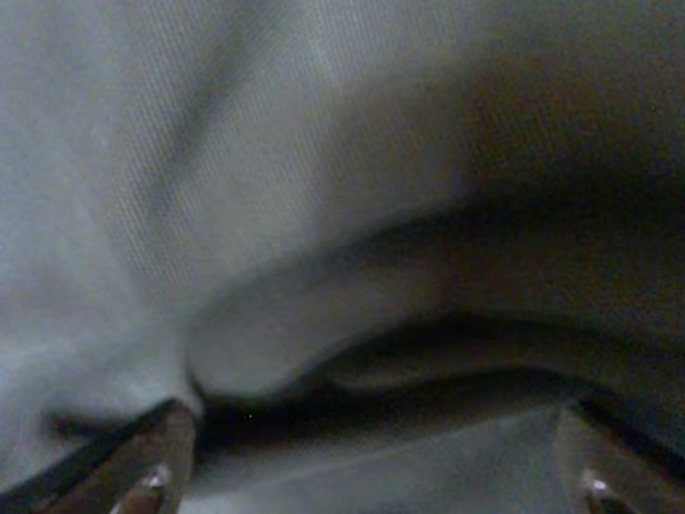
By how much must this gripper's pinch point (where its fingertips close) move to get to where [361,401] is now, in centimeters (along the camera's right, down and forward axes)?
(-0.2, -0.4, 0.2)

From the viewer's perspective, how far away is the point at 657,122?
2.82 inches

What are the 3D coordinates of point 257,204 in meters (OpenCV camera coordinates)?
(-0.016, -0.010, 0.090)

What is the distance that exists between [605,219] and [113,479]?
8.9 cm

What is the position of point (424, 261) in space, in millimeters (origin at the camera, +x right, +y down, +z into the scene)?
(15, 1, 85)

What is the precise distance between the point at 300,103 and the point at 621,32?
5.5cm

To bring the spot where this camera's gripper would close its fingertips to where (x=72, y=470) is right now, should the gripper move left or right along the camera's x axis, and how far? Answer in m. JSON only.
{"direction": "left", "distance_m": 0.043}

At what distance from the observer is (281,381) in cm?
9.8

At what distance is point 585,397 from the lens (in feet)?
0.286

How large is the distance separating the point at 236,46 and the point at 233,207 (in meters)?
0.029

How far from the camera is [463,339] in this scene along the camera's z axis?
0.089m

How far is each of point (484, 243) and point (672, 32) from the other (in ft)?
0.146

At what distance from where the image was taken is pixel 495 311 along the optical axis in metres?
0.086

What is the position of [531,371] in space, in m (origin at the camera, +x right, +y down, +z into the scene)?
(0.037, 0.022, 0.088)

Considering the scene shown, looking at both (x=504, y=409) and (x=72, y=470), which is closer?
(x=72, y=470)

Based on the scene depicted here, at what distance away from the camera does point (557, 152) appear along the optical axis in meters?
0.077

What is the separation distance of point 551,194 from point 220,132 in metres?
0.062

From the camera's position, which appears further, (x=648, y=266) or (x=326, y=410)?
(x=326, y=410)

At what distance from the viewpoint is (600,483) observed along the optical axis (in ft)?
0.250

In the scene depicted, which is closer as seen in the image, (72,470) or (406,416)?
(72,470)

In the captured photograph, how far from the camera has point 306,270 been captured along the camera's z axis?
3.61 inches

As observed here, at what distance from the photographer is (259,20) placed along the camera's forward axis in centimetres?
8.6

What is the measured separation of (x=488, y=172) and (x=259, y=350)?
0.057 metres

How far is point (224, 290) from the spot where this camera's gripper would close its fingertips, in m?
0.041
